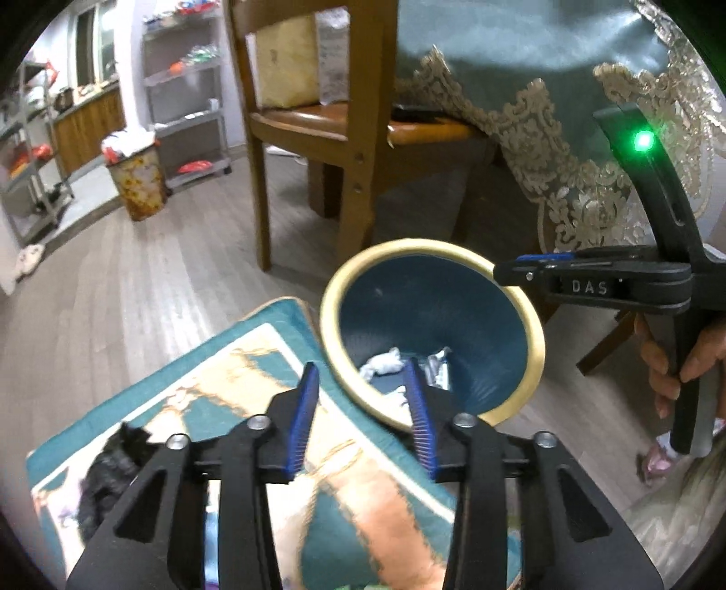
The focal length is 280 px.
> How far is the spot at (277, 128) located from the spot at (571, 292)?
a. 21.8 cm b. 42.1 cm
b.
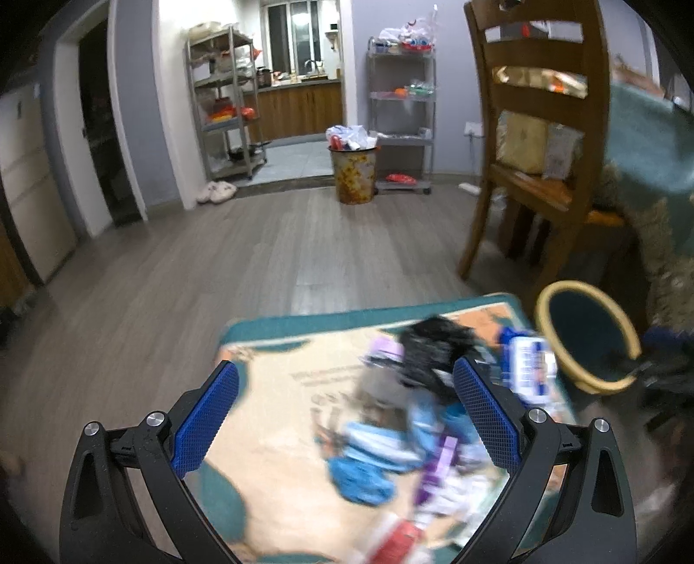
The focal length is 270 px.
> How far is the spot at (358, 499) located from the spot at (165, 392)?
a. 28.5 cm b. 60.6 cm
b.
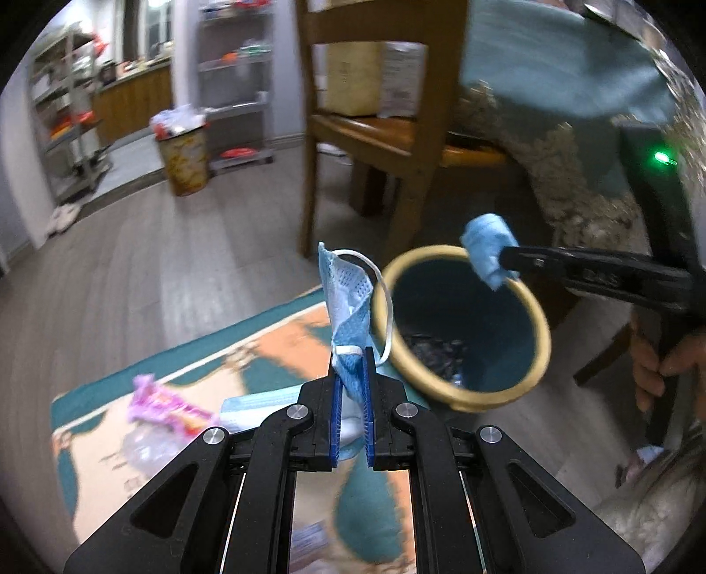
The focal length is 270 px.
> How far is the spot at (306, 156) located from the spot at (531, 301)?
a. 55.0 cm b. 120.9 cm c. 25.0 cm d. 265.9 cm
a.
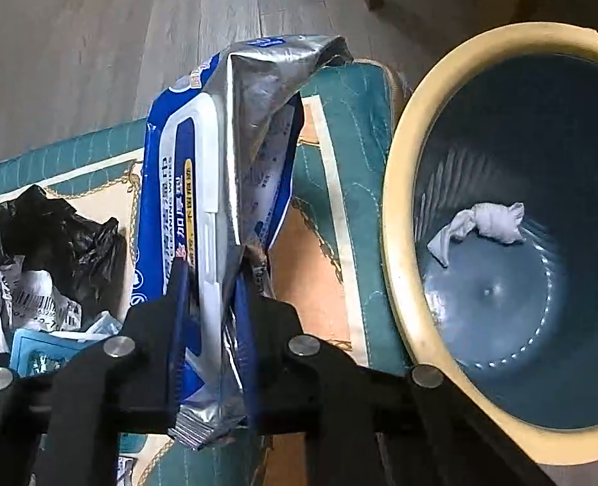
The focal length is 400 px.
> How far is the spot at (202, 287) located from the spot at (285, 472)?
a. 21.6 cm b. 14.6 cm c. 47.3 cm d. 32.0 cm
b.
